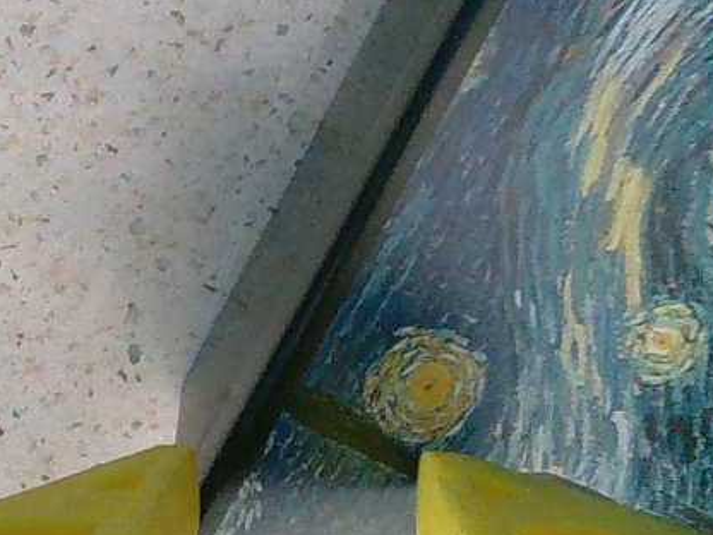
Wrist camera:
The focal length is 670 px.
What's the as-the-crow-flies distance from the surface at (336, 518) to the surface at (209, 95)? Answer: About 10.7 centimeters.
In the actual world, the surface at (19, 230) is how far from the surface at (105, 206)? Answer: About 2.2 centimeters.
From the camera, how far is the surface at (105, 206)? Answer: About 16.3 centimeters.
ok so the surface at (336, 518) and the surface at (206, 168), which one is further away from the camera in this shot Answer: The surface at (206, 168).
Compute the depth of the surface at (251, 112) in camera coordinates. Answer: About 16.6 centimeters.
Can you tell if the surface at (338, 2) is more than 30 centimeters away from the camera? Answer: No.
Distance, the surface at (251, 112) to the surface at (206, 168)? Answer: About 1.8 centimeters.
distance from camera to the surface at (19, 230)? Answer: About 16.0 centimeters.
